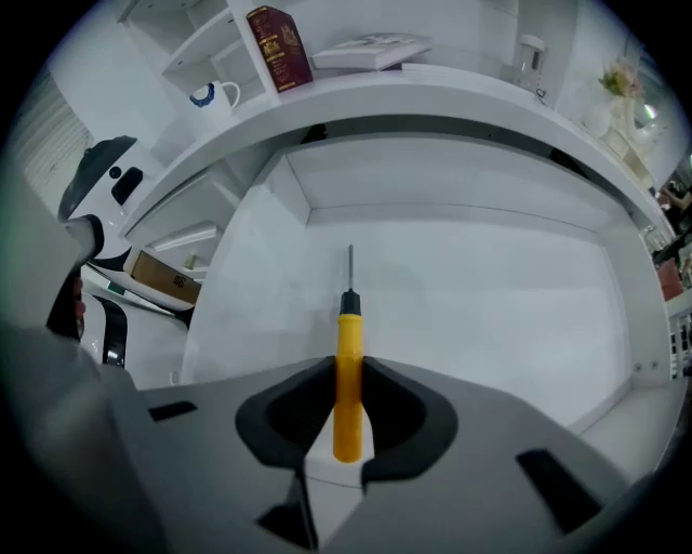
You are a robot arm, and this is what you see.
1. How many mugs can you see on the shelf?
There is one mug on the shelf.
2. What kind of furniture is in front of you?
White shelving with a drawer
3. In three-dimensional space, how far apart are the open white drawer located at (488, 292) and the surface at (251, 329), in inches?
8.0 inches
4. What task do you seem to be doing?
Putting a screwdriver in a drawer, or taking it out
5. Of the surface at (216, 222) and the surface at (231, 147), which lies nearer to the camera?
the surface at (231, 147)
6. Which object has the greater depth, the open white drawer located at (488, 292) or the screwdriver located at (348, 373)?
the open white drawer
